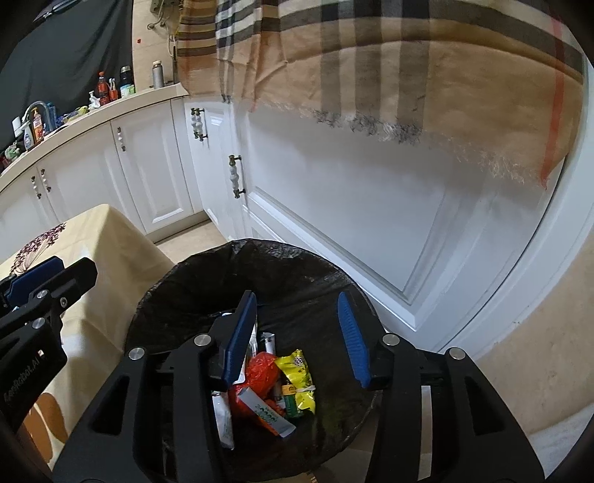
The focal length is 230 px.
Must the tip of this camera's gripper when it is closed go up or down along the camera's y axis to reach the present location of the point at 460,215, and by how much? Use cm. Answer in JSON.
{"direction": "up", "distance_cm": 5.9}

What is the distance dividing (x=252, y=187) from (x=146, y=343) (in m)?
0.417

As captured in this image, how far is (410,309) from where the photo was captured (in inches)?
11.13

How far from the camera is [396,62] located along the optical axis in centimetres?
12.2

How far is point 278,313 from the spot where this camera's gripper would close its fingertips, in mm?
188

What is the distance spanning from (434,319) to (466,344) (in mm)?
61

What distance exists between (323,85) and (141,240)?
34.8 centimetres

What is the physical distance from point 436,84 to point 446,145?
47 millimetres

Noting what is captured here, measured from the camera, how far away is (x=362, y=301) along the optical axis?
0.744 feet

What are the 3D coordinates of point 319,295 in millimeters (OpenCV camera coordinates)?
(25, 68, 270)

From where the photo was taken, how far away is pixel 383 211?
259 millimetres

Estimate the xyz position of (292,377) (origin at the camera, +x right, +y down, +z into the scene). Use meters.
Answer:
(-0.007, 0.170, 0.246)

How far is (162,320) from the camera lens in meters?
0.234

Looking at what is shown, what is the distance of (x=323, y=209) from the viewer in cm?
35.0

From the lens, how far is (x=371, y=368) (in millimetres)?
66

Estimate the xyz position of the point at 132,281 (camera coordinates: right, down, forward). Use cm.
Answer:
(-24.5, 6.2, 27.0)

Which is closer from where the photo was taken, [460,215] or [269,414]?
[460,215]

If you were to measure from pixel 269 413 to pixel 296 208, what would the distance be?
331mm

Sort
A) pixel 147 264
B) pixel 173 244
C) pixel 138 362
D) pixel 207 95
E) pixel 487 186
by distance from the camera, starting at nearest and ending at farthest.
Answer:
pixel 138 362 < pixel 487 186 < pixel 147 264 < pixel 207 95 < pixel 173 244

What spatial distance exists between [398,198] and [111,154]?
3.595ft

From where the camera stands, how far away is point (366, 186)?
0.864 feet

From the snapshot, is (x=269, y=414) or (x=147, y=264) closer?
(x=269, y=414)

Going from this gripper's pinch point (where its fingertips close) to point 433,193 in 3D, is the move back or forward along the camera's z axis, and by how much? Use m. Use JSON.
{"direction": "forward", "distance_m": 0.065}

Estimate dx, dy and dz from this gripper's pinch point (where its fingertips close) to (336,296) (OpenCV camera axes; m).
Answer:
(0.043, 0.029, 0.125)

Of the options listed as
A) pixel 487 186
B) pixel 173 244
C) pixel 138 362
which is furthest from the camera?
pixel 173 244

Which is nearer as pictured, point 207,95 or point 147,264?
point 147,264

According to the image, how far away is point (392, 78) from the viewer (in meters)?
0.133
